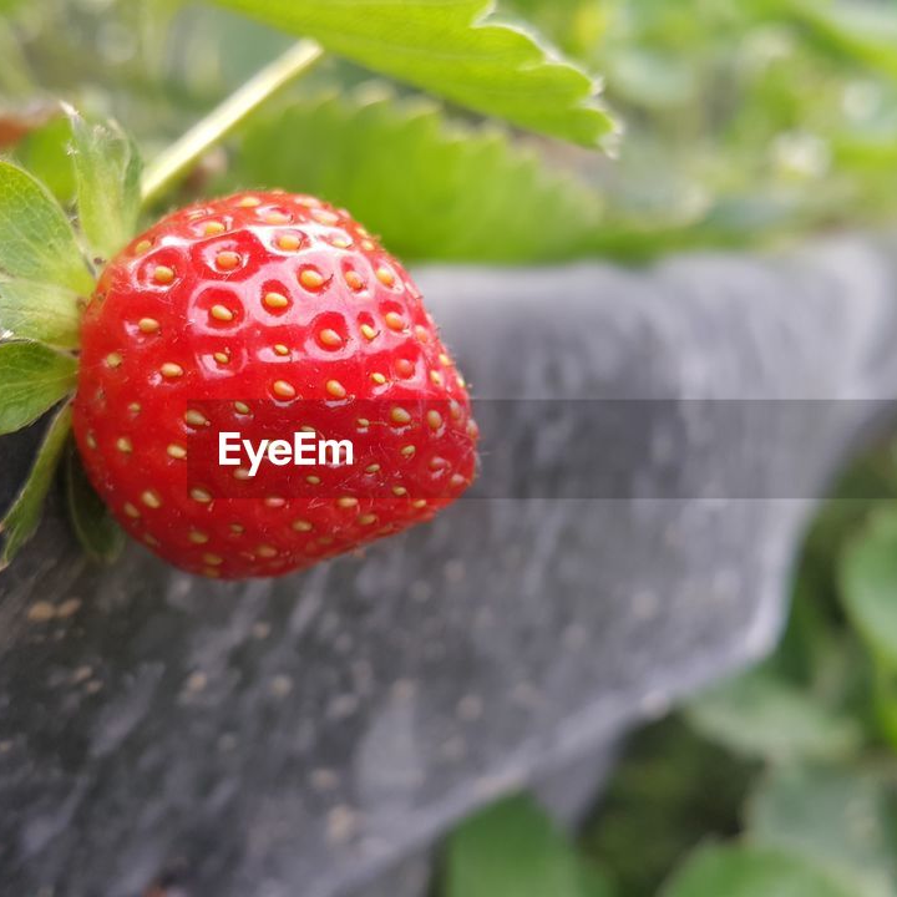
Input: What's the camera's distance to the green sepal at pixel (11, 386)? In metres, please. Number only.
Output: 0.079
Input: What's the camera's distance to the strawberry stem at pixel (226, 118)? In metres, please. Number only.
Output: 0.113
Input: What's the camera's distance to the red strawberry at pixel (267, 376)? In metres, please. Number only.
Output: 0.081
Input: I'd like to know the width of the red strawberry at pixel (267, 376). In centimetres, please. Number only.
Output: 3.1
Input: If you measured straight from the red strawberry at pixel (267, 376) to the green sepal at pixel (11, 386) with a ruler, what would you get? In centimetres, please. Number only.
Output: 1.8
